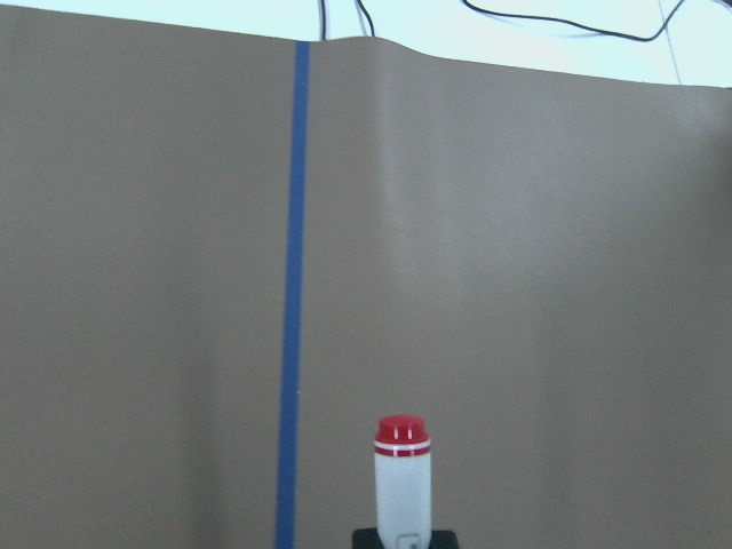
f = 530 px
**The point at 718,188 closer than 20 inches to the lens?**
Yes.

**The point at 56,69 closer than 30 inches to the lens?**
Yes.

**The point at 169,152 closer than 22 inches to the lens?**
Yes.

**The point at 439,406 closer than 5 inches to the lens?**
No.

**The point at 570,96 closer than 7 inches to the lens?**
No.

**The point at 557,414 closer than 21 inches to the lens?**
Yes.

